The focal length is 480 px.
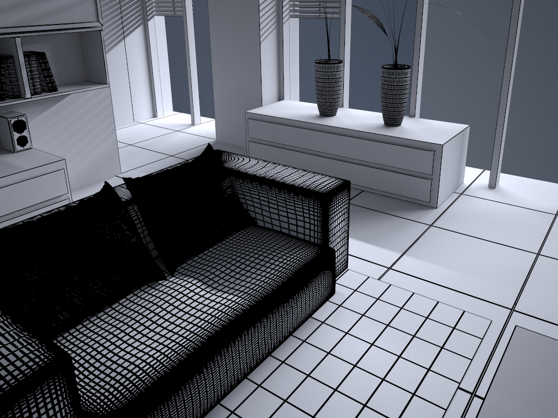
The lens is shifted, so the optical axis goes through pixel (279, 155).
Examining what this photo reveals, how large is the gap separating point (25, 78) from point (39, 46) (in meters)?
0.40

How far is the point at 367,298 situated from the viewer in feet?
7.51

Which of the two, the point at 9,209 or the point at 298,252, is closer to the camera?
the point at 298,252

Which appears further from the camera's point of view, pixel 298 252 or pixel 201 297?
pixel 298 252

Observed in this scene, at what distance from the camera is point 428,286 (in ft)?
7.80

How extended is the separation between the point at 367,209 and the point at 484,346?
1.34 metres

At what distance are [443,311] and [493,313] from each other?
22 cm

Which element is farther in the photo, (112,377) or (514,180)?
(514,180)

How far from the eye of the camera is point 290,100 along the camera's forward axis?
14.5 feet

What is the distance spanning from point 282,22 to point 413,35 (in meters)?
12.8

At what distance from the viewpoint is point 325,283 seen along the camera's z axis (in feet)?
6.84

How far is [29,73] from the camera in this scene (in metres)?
3.00

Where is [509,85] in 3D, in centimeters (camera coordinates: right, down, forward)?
(157, -48, 328)

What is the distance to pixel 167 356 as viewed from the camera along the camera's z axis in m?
1.51

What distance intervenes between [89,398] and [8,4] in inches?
91.8

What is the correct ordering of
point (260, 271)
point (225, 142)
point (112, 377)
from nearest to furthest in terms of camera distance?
point (112, 377), point (260, 271), point (225, 142)

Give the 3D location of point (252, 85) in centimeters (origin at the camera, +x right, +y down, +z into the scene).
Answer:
(-24, -63, 433)

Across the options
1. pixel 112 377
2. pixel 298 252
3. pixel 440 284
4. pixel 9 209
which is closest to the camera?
pixel 112 377

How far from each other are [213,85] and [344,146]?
5.53 feet

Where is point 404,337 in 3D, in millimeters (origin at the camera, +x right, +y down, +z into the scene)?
(531, 768, 2030)

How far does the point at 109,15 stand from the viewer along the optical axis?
5.06m

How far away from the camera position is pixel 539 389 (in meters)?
1.26

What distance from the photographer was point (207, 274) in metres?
1.97
